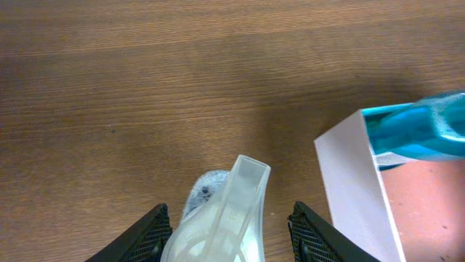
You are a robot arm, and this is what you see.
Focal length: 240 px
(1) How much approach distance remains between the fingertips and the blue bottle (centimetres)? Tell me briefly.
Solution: The blue bottle: 4.6 cm.
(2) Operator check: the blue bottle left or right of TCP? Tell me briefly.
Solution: Pretty sure it's right.
